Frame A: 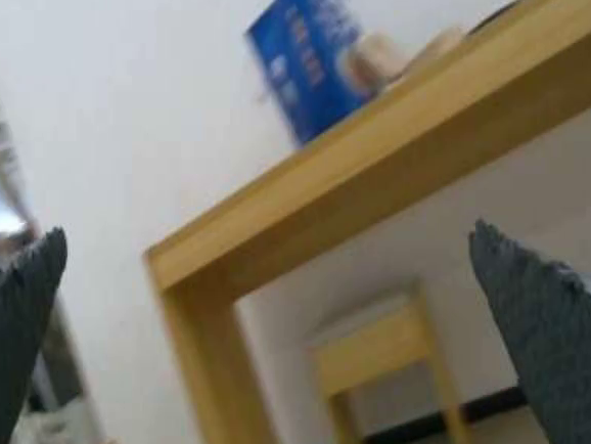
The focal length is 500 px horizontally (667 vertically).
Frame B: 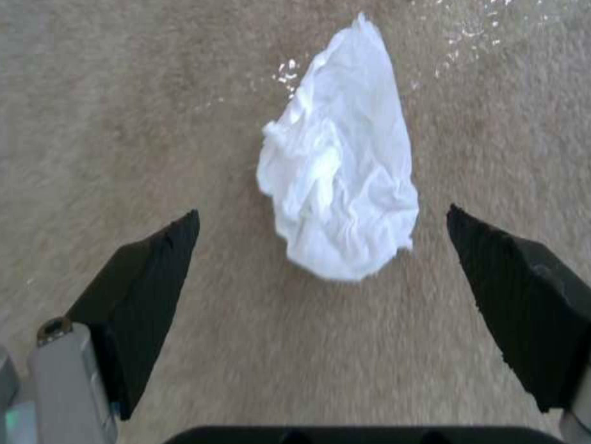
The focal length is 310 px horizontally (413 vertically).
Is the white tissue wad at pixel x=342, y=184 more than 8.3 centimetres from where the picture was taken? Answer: Yes
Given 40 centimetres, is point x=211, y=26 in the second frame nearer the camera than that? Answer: Yes
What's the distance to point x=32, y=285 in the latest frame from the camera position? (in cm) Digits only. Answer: 18
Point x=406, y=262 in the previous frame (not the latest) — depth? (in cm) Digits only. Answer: 164
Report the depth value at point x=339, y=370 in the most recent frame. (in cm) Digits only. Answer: 17
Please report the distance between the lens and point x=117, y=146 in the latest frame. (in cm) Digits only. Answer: 19
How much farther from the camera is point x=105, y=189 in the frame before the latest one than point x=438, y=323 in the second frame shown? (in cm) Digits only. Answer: 177
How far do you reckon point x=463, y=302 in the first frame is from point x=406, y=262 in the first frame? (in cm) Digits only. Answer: 19
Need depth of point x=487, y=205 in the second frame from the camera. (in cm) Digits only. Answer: 18
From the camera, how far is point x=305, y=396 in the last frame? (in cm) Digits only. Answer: 17
